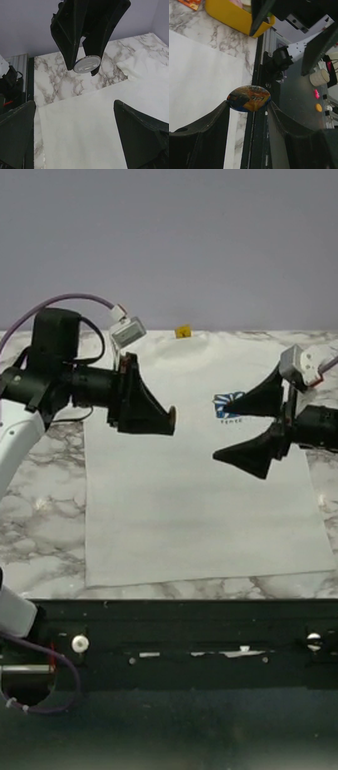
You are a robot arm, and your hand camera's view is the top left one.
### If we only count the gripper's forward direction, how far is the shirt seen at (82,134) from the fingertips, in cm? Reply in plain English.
About 9.2cm, forward only.

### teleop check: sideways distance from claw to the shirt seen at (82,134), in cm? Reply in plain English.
1.6cm to the right, roughly.

